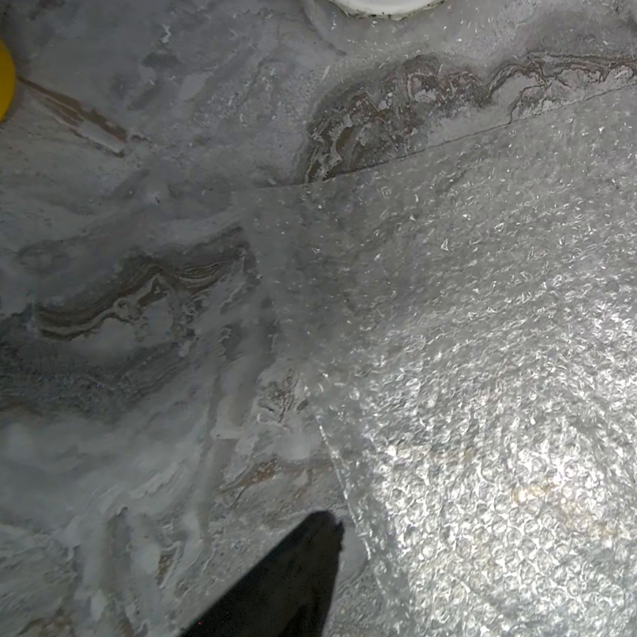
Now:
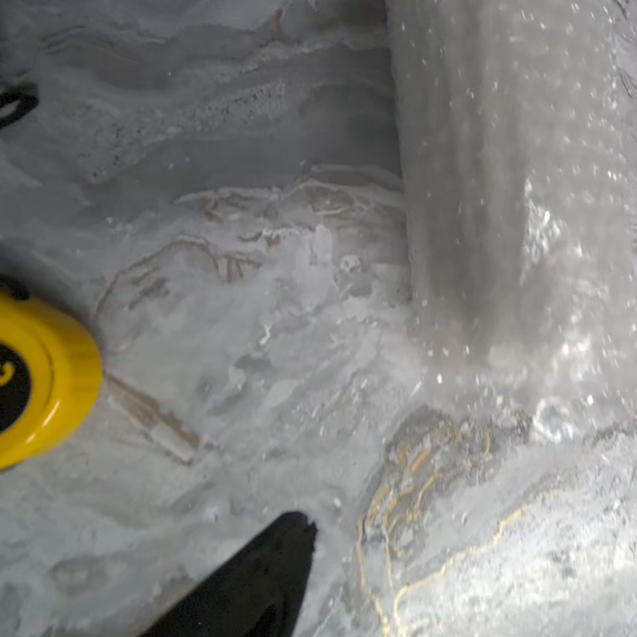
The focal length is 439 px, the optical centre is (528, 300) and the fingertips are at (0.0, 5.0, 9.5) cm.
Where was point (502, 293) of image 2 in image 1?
out of view
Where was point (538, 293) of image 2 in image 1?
out of view
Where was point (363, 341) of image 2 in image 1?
[263, 32]
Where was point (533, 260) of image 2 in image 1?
out of view
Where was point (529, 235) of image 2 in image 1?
out of view
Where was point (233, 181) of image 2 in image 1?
out of view
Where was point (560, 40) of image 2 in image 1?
out of view
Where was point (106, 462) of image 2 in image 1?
[43, 158]
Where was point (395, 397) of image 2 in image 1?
[306, 81]
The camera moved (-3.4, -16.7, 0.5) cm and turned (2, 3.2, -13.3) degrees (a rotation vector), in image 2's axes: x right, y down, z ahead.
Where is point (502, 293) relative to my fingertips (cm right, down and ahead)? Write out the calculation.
Match in image 1: out of view, so can't triangulate
Estimated depth ≈ 15.1 cm
Right of the camera = (x - centre x) · depth / focal length = (502 - 528) · 15.1 / 439 = -0.9 cm
Down from the camera = (y - centre y) · depth / focal length = (293 - 300) · 15.1 / 439 = -0.2 cm
Offset = (right, down, depth) - fingertips = (-0.9, -0.2, 15.1) - (0.0, 5.0, 9.5) = (-0.9, -5.2, 5.6) cm
Would closing now pinch that exact spot? no
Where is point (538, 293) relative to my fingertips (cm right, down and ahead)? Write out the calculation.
Match in image 1: out of view, so can't triangulate
Estimated depth ≈ 14.9 cm
Right of the camera = (x - centre x) · depth / focal length = (538 - 528) · 14.9 / 439 = 0.3 cm
Down from the camera = (y - centre y) · depth / focal length = (293 - 300) · 14.9 / 439 = -0.2 cm
Offset = (right, down, depth) - fingertips = (0.3, -0.2, 14.9) - (0.0, 5.0, 9.5) = (0.3, -5.2, 5.4) cm
Would closing now pinch that exact spot? no
